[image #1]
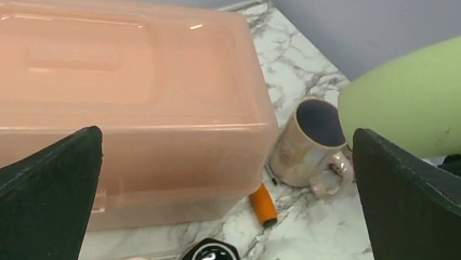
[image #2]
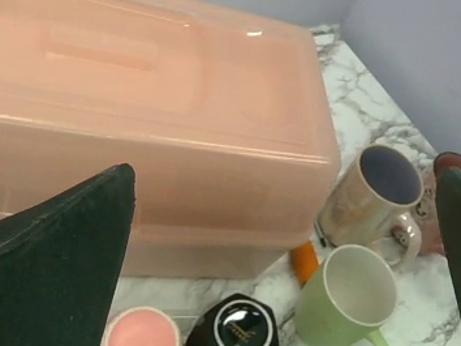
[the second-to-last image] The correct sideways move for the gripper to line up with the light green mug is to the right.
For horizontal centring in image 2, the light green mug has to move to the left.
